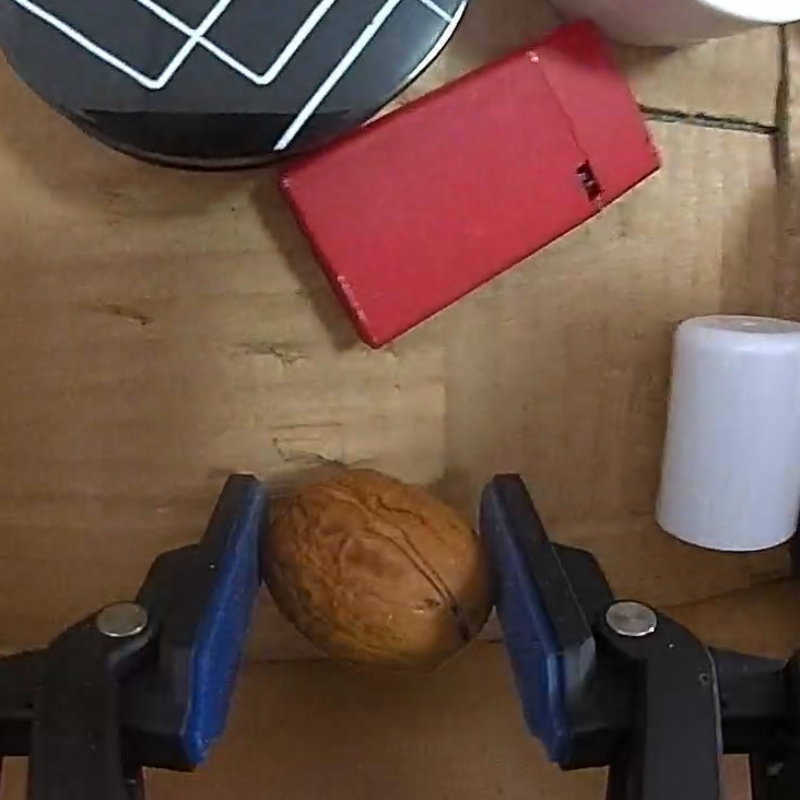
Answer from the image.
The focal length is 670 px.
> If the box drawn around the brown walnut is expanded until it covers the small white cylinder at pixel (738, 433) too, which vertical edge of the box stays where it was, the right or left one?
Left
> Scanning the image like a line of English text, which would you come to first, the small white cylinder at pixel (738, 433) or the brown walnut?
The brown walnut
